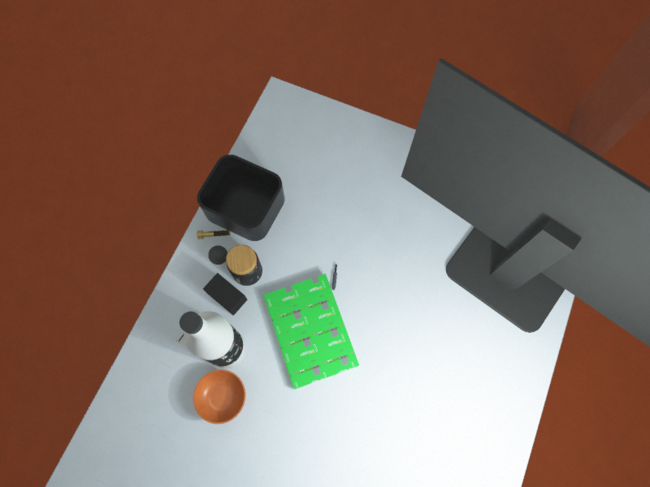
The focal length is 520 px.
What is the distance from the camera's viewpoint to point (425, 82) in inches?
88.26

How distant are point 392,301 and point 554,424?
111.3 cm

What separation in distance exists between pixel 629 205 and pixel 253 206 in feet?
2.323

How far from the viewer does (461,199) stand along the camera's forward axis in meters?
0.953

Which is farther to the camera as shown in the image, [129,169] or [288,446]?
[129,169]

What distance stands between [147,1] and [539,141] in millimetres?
2235

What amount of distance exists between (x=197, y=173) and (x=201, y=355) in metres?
1.387

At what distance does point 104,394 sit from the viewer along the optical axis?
3.267 feet

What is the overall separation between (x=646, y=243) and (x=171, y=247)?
164.7cm

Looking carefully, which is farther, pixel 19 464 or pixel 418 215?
pixel 19 464

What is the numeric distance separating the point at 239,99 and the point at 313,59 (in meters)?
0.375

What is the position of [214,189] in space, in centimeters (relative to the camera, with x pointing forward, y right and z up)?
(110.3, -23.6, 11.5)

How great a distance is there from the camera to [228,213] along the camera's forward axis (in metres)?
1.113

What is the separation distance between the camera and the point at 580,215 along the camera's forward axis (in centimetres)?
76.4

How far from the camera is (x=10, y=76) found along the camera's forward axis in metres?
2.243

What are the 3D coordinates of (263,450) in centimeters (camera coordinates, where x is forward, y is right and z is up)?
(96.5, -11.4, -38.5)

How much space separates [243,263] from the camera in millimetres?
982

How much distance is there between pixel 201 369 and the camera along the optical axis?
3.317ft

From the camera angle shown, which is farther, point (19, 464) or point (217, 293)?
point (19, 464)

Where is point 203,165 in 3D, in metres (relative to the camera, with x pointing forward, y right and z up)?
(2.110, -0.495, 0.320)

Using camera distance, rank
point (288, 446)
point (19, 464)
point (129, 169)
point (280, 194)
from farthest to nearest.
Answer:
point (129, 169) > point (19, 464) > point (280, 194) > point (288, 446)

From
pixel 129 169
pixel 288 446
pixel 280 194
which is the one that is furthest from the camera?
pixel 129 169

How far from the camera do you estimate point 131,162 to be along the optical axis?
6.929 feet
